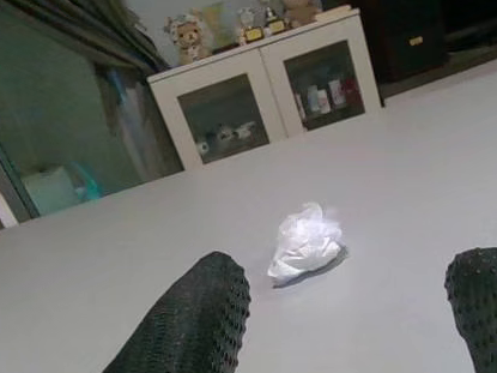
the white tissue near (309, 244) measured length (inches): 2.5
the white tissue near (309, 244) width across (inches): 1.7
